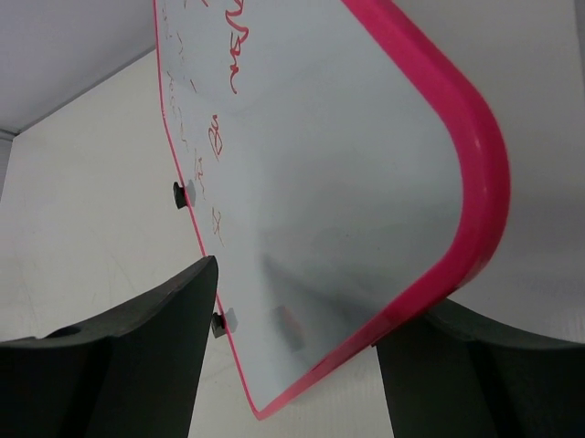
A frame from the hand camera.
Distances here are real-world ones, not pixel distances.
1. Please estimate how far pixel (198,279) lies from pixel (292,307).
52 millimeters
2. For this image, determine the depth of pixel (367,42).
77 millimeters
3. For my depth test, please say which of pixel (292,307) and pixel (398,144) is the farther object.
pixel (292,307)
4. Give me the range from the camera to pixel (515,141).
227 millimeters
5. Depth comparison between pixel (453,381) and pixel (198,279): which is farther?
pixel (198,279)
